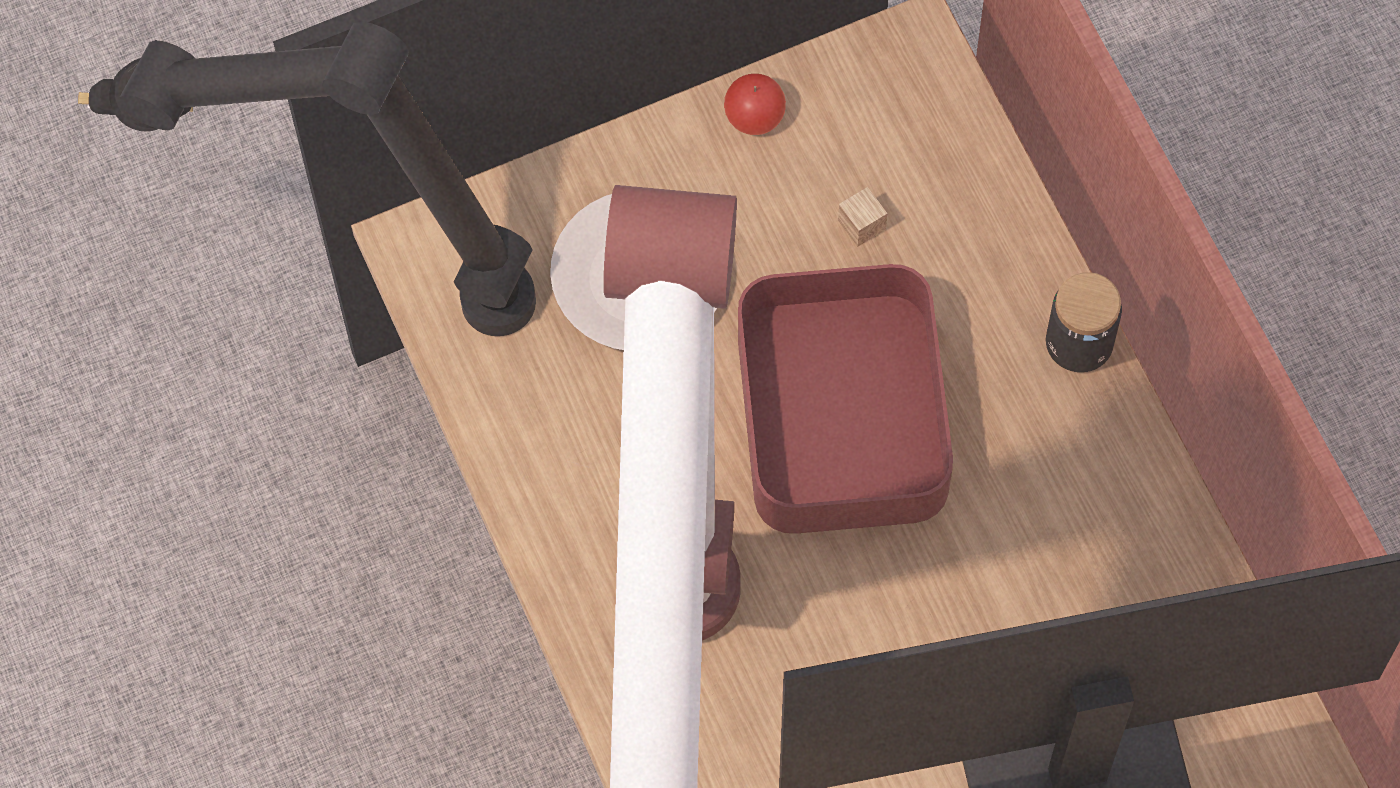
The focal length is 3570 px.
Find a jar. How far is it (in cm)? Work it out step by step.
Position in the image: (1084, 322)
Edges: (1050, 315), (1117, 329)
Apparent span = √((1117 − 1050)² + (329 − 315)²) = 68 px
Real span ≈ 7.1 cm
Distance from the camera = focal length × real span ÷ apparent span = 3570 × 7.1 ÷ 68 = 372.8 cm
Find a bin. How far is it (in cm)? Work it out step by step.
Position in the image: (844, 398)
Edges: (831, 269), (858, 527)
Apparent span = √((858 − 831)² + (527 − 269)²) = 259 px
Real span ≈ 27.9 cm
Distance from the camera = focal length × real span ÷ apparent span = 3570 × 27.9 ÷ 259 = 384.6 cm
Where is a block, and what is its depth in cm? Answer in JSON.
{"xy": [862, 216], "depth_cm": 382.3}
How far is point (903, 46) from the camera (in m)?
3.947
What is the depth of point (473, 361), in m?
3.808
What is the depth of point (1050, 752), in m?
3.627
